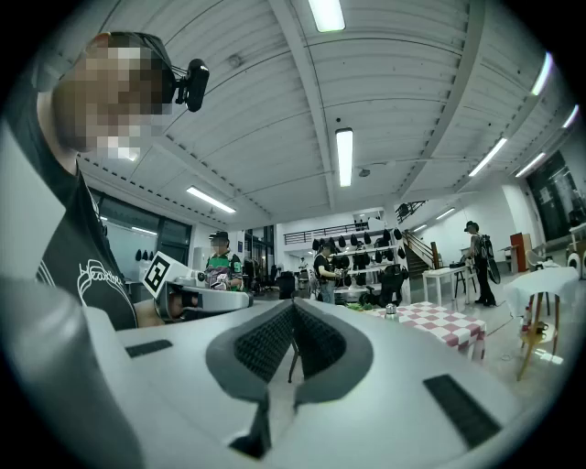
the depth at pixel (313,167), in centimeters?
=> 227.8
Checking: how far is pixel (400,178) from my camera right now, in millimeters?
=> 2552
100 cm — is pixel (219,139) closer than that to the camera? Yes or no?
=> No.
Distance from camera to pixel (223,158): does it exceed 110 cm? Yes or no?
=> Yes.
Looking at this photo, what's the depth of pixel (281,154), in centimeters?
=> 195.5
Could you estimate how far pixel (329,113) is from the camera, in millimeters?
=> 1326
